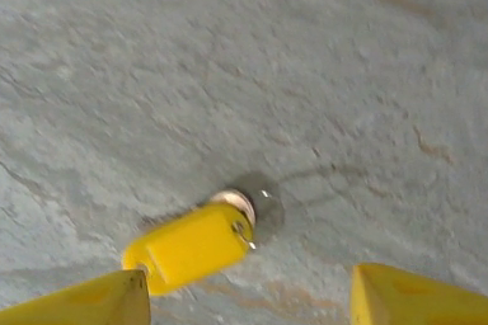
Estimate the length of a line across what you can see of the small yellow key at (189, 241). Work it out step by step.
Real size ~ 2.1 cm
Endpoints: (177, 219), (208, 274)
Size in pixels = sqrt((208 - 177)**2 + (274 - 219)**2) = 63 px
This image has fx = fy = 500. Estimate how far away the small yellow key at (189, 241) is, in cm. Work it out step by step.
Depth = focal length * real size / size in pixels = 500 * 2.1 / 63 = 16.7 cm
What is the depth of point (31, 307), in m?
0.075
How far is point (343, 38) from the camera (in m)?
0.160
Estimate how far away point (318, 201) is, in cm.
16.3
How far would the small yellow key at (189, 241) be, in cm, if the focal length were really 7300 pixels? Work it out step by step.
Depth = focal length * real size / size in pixels = 7300 * 2.1 / 63 = 243.3 cm
